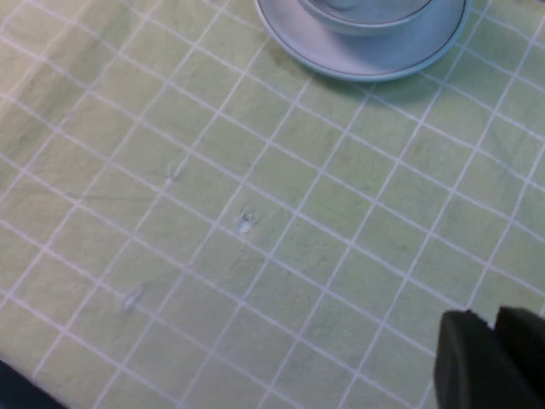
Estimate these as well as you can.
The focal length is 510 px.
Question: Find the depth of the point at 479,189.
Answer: 39.8 cm

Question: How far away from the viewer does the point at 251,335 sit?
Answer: 36.7 cm

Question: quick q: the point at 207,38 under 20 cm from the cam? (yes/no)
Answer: no

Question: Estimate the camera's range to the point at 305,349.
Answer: 36.4 cm

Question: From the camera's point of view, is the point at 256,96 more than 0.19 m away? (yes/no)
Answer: yes

